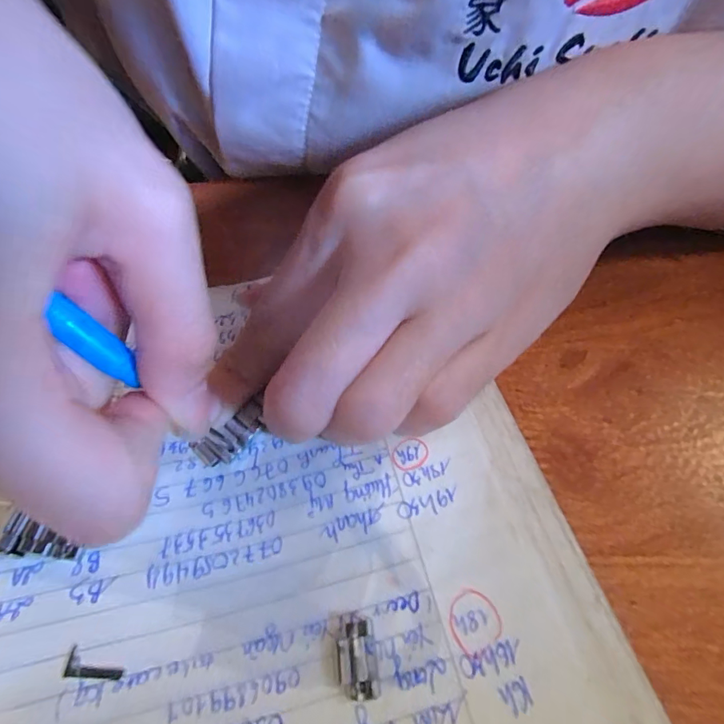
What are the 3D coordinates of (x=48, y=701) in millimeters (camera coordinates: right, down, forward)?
(-64, 69, 89)

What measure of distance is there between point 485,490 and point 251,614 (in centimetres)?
6.4

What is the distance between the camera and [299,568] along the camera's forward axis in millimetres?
108

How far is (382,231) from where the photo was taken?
98 millimetres

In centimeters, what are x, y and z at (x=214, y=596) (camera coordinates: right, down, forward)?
(-3.5, 5.6, 10.4)

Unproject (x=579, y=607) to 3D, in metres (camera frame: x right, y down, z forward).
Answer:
(0.048, 0.055, 0.098)

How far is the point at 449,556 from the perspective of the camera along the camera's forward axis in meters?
0.106

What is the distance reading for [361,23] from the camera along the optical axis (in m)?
0.134

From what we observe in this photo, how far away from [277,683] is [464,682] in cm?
3.9

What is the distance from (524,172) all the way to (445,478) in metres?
0.078

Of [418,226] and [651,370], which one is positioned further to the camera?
[651,370]

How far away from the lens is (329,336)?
0.096 metres

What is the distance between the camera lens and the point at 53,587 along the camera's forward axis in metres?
0.102

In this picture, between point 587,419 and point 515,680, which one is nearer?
point 515,680

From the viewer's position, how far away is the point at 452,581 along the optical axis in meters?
0.103

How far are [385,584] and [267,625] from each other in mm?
28

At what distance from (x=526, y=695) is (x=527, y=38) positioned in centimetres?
16.3

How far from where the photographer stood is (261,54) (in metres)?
0.146

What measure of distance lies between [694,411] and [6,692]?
0.588ft

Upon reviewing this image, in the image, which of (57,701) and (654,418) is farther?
(654,418)

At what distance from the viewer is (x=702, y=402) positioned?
0.127 metres
